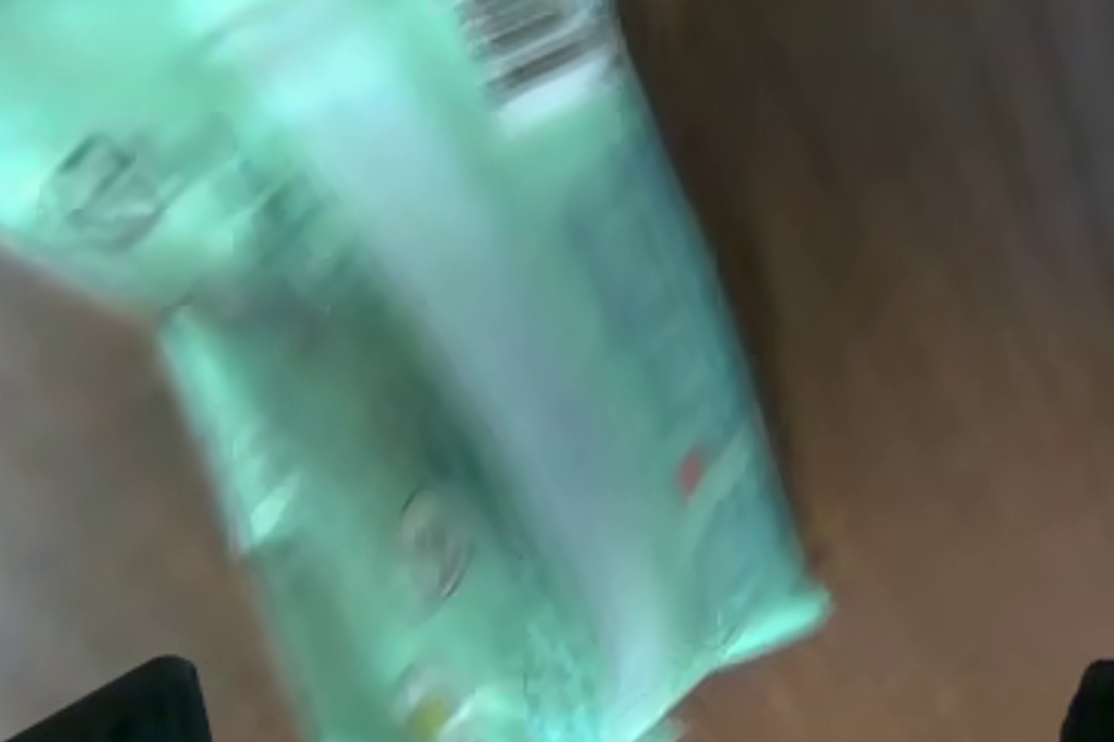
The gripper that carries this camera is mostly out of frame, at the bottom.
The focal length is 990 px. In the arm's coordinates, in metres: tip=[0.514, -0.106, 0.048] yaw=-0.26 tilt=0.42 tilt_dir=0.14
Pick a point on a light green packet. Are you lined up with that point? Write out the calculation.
Light green packet: pixel (234, 68)
Where the gripper would land: (506, 537)
Error right in the image ≈ -0.028 m
Error up in the image ≈ 0.060 m
Image right, in the arm's axes = (cos(yaw), sin(yaw)) = (cos(-0.26), sin(-0.26)) = (0.966, -0.257)
Image up, in the arm's axes = (-sin(yaw), cos(yaw)) = (0.257, 0.966)
Move = error right × image right + error up × image up = -0.028 × (0.966, -0.257) + 0.060 × (0.257, 0.966) = (-0.012, 0.065) m
Goal = tip + move = (0.514, -0.106) + (-0.012, 0.065) = (0.502, -0.041) m
Length of the move = √((-0.012)² + 0.065²) = 0.066 m
Lined up (within 0.02 m)? 0.066 ≥ 0.02, so no
